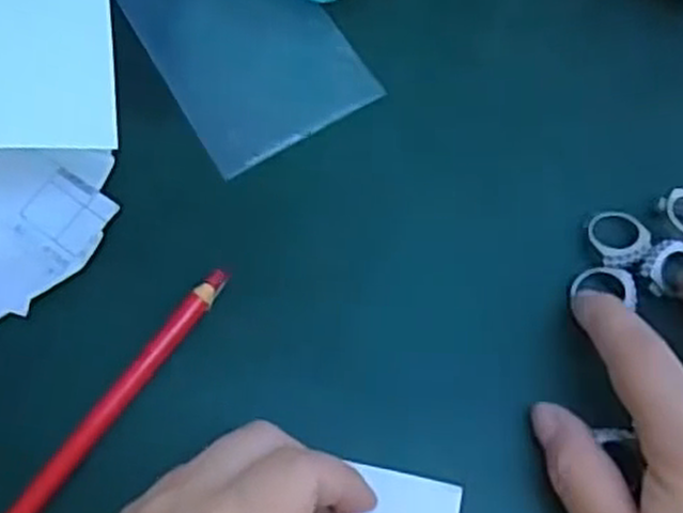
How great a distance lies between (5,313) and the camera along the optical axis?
321 millimetres

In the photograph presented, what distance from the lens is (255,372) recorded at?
32.5 cm

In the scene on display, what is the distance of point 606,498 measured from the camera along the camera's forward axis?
27.2cm

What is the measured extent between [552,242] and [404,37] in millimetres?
110

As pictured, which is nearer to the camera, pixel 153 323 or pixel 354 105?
pixel 153 323

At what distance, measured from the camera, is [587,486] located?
0.277m

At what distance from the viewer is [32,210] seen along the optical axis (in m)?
0.336

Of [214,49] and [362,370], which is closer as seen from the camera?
[362,370]

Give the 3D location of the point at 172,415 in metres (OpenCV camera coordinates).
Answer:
(-0.064, 0.060, 0.314)

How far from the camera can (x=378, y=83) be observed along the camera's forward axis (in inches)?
14.15

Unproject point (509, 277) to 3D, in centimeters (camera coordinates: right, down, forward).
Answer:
(6.8, 0.8, 34.1)

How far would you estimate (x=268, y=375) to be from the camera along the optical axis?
1.071 ft

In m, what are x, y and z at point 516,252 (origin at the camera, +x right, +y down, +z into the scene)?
(0.071, -0.002, 0.344)

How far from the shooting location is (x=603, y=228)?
0.335 metres

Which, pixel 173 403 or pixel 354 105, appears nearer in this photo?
pixel 173 403

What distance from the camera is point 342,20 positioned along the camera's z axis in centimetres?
37.2

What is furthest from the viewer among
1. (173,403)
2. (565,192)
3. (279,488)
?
(565,192)

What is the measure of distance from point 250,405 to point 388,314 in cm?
6.7

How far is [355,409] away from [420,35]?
166mm

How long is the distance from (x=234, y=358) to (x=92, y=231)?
0.253ft

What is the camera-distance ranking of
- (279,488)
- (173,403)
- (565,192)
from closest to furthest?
1. (279,488)
2. (173,403)
3. (565,192)

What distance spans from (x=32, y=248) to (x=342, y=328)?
12.9cm

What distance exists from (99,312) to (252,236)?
68 mm
